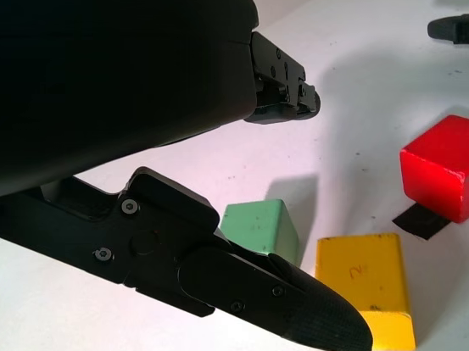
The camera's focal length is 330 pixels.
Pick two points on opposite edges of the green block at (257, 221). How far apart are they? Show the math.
Physical span ≈ 6.1 cm
Edge pixels: (225, 211), (297, 235)
Span in pixels = sqrt((297 - 225)^2 + (235 - 211)^2) = 76 px
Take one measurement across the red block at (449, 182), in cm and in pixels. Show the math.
Physical span ≈ 7.2 cm
Edge pixels: (449, 115), (449, 219)
Span in pixels = 219 - 115 = 104 px
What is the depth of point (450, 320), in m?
0.20
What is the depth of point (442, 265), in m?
0.22
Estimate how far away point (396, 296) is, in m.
0.17
